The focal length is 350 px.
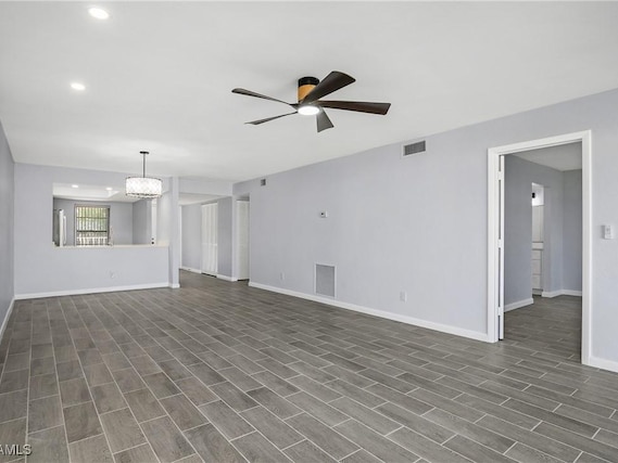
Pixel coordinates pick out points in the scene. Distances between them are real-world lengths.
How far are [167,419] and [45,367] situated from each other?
1725 millimetres

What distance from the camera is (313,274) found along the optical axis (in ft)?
21.4

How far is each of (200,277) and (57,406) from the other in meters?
7.33

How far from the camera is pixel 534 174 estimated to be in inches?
249

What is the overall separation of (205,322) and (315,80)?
3468 mm

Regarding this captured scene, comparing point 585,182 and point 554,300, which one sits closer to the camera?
point 585,182

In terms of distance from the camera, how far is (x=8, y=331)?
4.29m

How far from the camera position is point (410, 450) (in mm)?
2012

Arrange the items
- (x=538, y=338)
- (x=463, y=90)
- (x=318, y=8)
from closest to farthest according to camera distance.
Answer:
(x=318, y=8) → (x=463, y=90) → (x=538, y=338)

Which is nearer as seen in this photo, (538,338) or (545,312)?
(538,338)

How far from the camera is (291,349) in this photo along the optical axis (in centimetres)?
373

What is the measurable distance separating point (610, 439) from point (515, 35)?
2.58m

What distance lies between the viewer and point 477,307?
4.13m

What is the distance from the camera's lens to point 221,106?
359 cm

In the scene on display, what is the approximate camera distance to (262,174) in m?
7.60

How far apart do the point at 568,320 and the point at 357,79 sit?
4.62 meters

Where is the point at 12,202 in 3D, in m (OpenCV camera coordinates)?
(-5.09, -0.50, 5.99)

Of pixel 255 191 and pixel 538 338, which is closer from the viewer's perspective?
pixel 538 338

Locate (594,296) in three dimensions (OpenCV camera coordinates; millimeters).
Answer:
(2624, 599, 3286)

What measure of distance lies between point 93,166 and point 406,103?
6025 millimetres

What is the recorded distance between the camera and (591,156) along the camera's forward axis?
330 cm

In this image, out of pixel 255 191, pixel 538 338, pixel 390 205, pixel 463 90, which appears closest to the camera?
pixel 463 90

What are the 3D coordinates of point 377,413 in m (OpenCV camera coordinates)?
(0.46, 1.24, 2.41)
